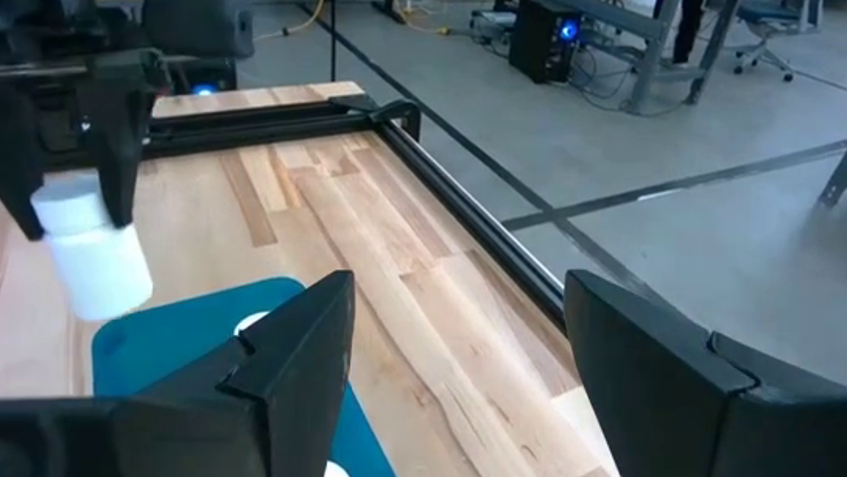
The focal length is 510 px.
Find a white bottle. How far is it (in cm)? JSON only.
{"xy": [95, 250], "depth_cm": 24.9}
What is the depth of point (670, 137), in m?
3.018
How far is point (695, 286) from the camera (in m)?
1.892
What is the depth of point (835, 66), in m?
4.325
